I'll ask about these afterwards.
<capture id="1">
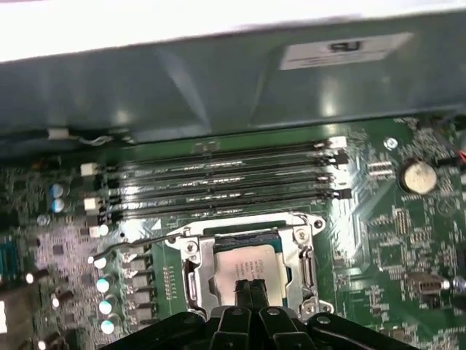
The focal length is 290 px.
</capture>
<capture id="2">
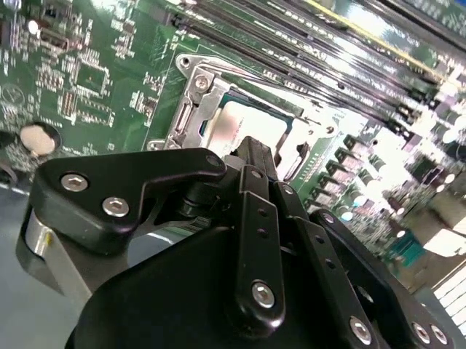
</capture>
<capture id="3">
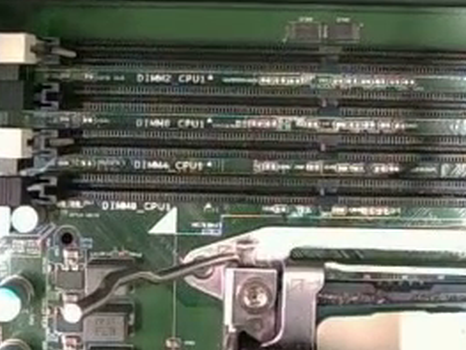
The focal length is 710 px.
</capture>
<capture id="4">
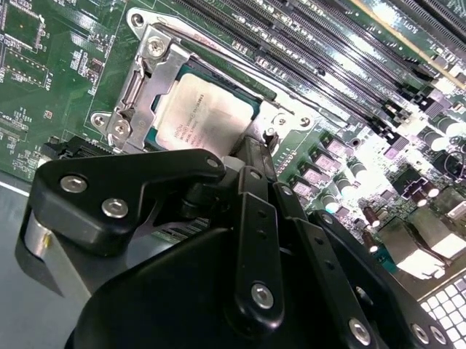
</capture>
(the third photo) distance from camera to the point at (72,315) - 17.0 centimeters.
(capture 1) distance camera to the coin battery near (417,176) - 18.1 centimeters.
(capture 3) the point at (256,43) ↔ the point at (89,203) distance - 5.5 centimeters.
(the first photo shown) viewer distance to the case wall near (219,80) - 9.0 centimeters.
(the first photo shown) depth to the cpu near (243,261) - 17.9 centimeters.
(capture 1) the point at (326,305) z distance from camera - 18.6 centimeters.
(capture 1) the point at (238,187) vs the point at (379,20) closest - The point at (379,20).
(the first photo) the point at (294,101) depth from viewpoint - 12.8 centimeters.
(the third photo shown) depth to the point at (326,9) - 16.5 centimeters.
